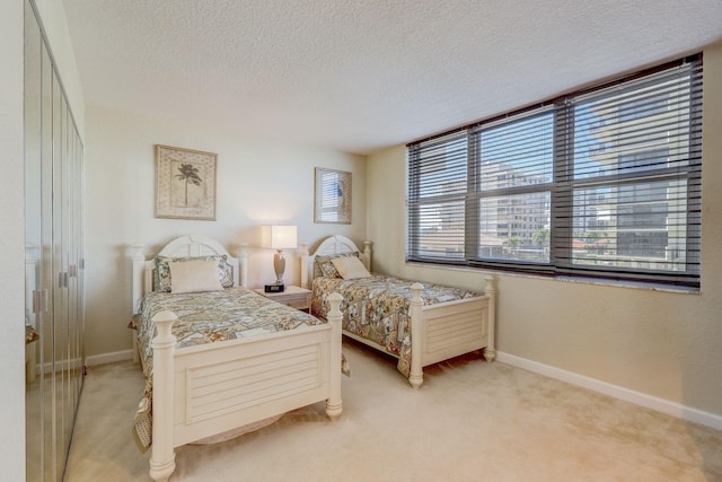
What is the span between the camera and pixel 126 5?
181 centimetres

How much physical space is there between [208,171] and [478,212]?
9.69 ft

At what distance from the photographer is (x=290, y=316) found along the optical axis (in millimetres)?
2273

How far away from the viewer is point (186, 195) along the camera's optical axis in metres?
3.59

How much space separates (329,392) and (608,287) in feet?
7.25

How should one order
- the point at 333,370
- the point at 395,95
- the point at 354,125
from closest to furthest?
the point at 333,370
the point at 395,95
the point at 354,125

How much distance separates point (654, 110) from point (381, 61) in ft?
6.51

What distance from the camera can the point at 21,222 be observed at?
955 millimetres

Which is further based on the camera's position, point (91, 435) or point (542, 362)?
point (542, 362)

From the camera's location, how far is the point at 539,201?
3.06 metres

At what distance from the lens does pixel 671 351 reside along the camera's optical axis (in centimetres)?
231

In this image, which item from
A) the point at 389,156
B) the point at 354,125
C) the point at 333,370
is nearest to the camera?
the point at 333,370

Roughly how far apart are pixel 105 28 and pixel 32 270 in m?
1.71

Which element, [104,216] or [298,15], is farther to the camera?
[104,216]

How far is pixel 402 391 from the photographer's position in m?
2.65

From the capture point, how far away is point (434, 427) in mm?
2139

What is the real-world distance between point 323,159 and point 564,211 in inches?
115

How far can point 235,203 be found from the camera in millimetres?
3881

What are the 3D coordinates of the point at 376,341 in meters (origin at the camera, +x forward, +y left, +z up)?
(3.16, -0.14, -0.94)

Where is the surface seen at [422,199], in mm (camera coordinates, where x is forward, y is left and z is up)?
(4242, -769, 522)

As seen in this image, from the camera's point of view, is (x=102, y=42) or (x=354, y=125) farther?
(x=354, y=125)

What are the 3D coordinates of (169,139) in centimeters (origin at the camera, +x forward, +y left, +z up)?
(351, 198, 105)

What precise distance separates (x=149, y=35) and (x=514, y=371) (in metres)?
3.71
